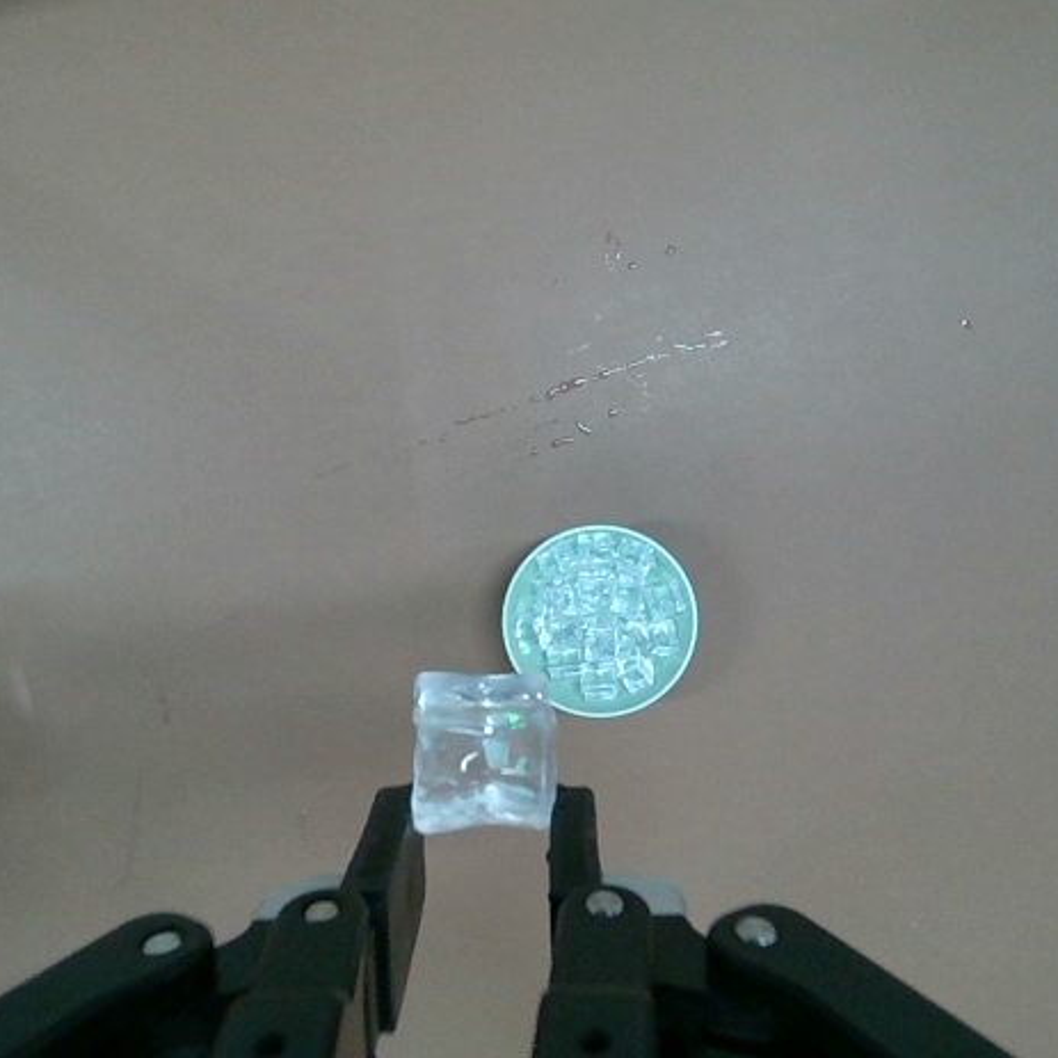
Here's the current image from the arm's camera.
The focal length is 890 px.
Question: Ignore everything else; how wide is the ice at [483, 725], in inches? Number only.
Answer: 1

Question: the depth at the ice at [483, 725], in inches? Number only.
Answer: 7

